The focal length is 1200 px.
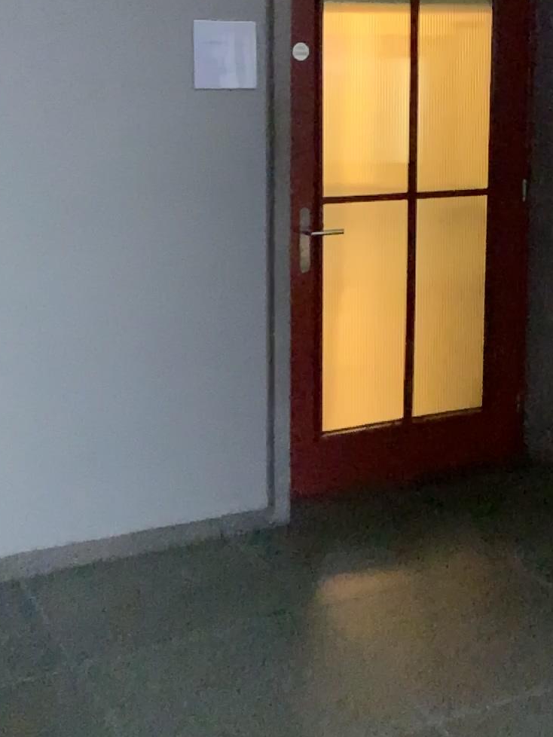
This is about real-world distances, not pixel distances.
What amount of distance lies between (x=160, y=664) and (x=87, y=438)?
86 cm

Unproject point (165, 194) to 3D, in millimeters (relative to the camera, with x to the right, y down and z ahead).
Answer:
(-349, -546, 3794)

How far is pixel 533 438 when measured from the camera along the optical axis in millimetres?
4663

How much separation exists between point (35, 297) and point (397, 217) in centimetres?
138

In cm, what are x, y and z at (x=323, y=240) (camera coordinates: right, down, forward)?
(17, -46, 427)

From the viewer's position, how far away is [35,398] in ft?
12.3

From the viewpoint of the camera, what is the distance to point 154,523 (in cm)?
403

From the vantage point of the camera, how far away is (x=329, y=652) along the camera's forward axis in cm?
333

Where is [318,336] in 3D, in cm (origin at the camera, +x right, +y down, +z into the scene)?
(15, -12, 434)

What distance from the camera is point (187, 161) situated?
12.5 feet

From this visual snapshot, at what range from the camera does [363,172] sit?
426 centimetres

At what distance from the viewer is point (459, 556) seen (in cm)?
394

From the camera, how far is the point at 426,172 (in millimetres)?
4370

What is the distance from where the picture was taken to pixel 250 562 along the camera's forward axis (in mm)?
3919
